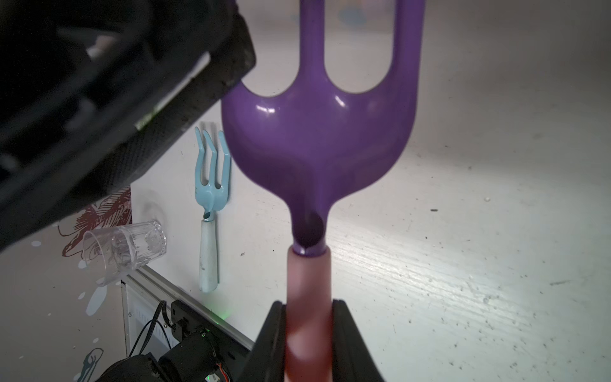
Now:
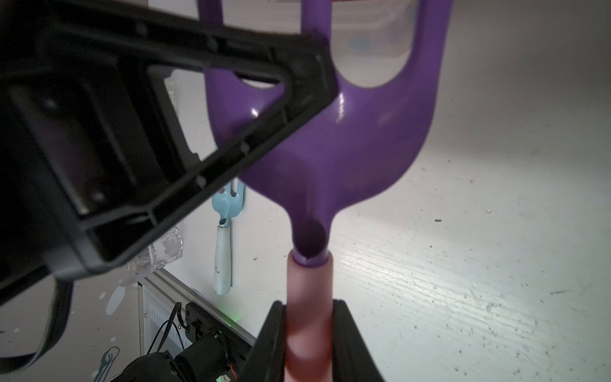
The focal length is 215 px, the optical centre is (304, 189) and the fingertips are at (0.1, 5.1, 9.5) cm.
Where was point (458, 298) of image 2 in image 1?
[454, 291]
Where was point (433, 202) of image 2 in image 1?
[429, 191]
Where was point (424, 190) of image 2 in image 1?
[420, 178]
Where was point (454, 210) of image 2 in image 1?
[452, 199]
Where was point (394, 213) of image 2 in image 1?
[388, 204]
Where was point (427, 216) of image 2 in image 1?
[422, 206]
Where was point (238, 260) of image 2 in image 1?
[225, 256]
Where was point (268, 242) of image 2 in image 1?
[255, 236]
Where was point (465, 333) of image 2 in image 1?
[461, 327]
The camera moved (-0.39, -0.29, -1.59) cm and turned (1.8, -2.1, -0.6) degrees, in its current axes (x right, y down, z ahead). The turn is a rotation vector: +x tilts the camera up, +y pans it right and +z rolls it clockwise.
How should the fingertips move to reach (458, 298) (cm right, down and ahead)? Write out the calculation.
Match in image 1: (454, 291)
Lens distortion: small
With the camera's turn undone = (454, 291) rotated by (-1.8, 2.1, 0.6) degrees = (467, 304)
Shift in x = 467 - 458 = 9 px, too small to triangulate
Estimated depth ~ 18.9 cm
Right of the camera ~ 13.6 cm
Down from the camera ~ 9.0 cm
Offset = (right, down, depth) - fingertips = (13.6, 9.0, 18.9) - (0.1, 5.1, 9.5) = (13.5, 3.9, 9.4) cm
Would closing now pinch that exact spot? no
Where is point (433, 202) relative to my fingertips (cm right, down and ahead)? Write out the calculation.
Match in image 1: (429, 191)
Lens distortion: small
With the camera's turn undone = (429, 191) rotated by (-1.8, 2.1, 0.6) degrees = (440, 199)
Shift in x = 440 - 433 = 7 px, too small to triangulate
Estimated depth ~ 19.2 cm
Right of the camera = (x - centre x) * depth / focal length = (433 - 304) * 19.2 / 215 = 11.5 cm
Down from the camera = (y - centre y) * depth / focal length = (202 - 189) * 19.2 / 215 = 1.2 cm
Offset = (right, down, depth) - fingertips = (11.5, 1.2, 19.2) - (0.1, 5.1, 9.5) = (11.4, -3.9, 9.7) cm
Would closing now pinch that exact spot? no
